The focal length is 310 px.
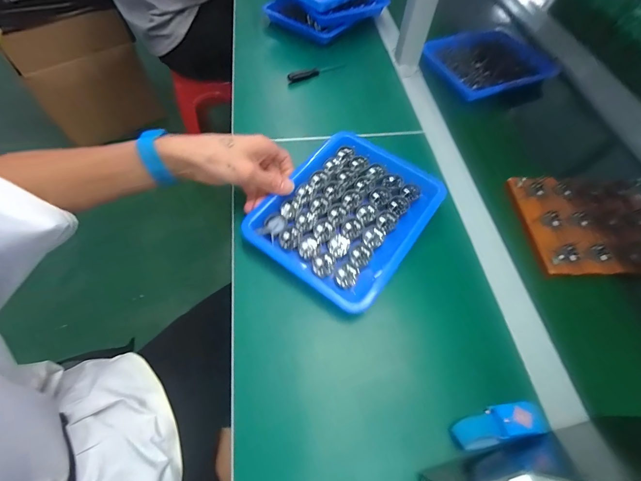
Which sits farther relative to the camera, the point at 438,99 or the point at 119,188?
the point at 438,99

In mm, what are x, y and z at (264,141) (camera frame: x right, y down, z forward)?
(-65, -116, 358)

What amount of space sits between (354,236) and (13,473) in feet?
1.179

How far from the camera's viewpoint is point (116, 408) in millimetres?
417

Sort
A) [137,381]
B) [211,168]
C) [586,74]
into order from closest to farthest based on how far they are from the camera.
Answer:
[211,168] < [137,381] < [586,74]

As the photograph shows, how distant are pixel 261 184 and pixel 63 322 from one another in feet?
3.947

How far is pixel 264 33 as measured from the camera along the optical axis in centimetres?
63.2

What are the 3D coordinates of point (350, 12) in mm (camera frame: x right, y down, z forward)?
(57, -441, 593)

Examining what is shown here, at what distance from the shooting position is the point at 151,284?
124.2cm

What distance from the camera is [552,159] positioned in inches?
43.30

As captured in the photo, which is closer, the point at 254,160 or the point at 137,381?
the point at 254,160

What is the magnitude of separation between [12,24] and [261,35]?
1.263m

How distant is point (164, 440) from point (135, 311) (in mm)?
929

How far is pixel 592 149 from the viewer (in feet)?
3.358

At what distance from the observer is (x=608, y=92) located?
96.2cm

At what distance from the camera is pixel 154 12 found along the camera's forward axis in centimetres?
92.7

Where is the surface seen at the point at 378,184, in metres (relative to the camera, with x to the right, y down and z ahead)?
(0.076, -0.074, 0.406)

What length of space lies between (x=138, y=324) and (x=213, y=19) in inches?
43.77

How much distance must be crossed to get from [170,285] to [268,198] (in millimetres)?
1075

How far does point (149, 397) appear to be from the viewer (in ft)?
1.485

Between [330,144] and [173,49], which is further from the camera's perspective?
[173,49]

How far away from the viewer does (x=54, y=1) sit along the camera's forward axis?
1.153m

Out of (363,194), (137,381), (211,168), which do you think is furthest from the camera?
(137,381)
